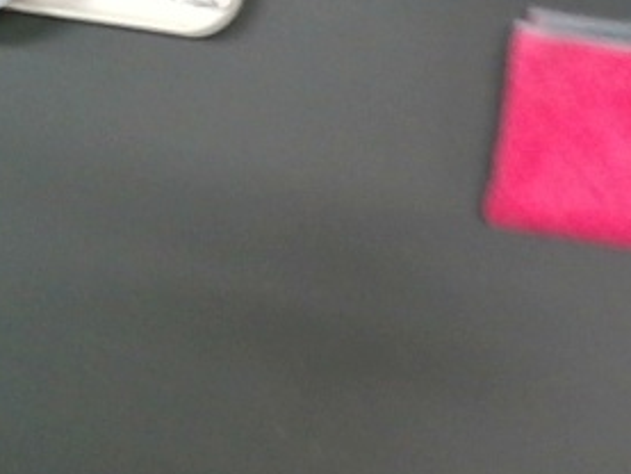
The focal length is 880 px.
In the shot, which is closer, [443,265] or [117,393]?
[443,265]

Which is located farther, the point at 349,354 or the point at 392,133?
the point at 349,354

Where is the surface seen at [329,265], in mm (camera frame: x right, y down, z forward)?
(10, 18, 559)

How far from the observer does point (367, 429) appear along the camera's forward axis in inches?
22.50

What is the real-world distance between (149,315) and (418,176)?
207 millimetres

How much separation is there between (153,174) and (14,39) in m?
0.124

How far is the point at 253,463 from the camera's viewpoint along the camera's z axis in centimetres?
60.3

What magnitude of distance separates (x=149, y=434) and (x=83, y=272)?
119 millimetres

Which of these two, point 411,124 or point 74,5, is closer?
point 411,124

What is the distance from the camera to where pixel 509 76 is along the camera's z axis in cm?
48.1

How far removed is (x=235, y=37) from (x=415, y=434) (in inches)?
10.67

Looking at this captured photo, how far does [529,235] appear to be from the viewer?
0.514m

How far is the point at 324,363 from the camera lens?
0.573 m

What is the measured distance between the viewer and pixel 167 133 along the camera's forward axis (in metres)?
0.579

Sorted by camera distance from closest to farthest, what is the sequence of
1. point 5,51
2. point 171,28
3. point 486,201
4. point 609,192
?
point 609,192
point 486,201
point 171,28
point 5,51

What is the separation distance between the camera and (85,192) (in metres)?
0.606

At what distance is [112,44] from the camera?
58.1cm

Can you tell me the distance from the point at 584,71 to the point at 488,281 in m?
0.137

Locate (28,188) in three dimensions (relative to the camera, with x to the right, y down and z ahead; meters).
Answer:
(-0.186, -0.032, 0.621)

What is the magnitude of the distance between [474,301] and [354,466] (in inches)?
5.55

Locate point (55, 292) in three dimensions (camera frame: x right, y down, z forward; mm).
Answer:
(-172, 39, 628)

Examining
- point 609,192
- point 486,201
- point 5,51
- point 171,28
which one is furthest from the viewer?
point 5,51

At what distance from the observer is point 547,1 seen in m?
0.485
